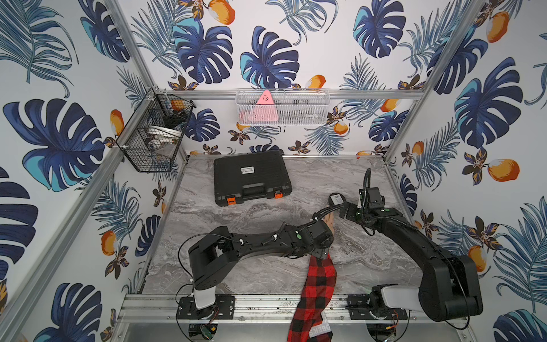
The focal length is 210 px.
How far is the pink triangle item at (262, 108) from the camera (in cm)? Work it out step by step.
Physical size ≈ 11.9 cm
Opposite edges: (262, 93), (262, 122)
Size in the image = 122 - 93 = 29 px
Depth = focal length × physical size / size in the image = 210 × 11.9 / 29 = 86.2 cm
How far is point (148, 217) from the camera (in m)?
0.936
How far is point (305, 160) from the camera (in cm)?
122.8
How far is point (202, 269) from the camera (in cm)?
46.7
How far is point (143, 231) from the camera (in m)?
0.905
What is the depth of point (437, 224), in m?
0.880
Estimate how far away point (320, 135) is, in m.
1.170
